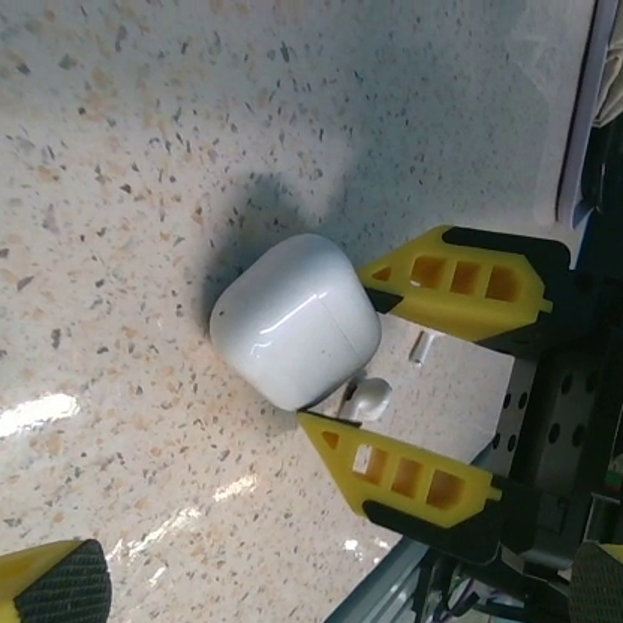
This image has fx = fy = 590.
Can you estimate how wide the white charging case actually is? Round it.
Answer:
Approximately 4 cm.
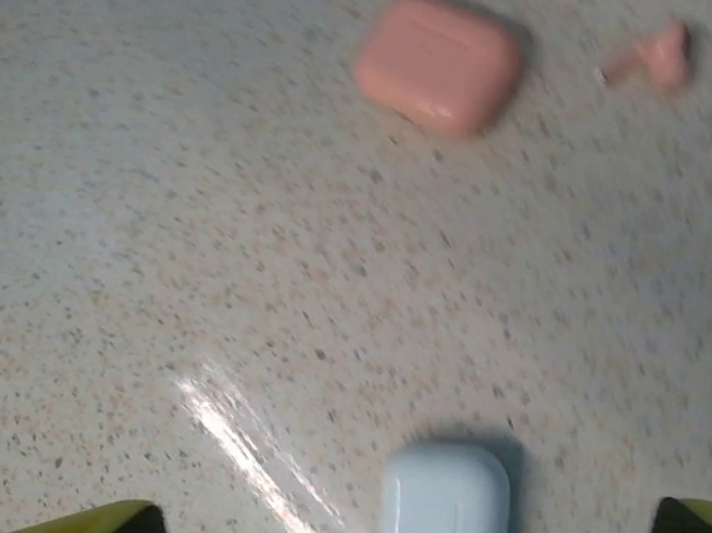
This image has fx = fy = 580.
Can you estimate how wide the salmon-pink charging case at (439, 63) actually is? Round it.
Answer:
Approximately 6 cm.
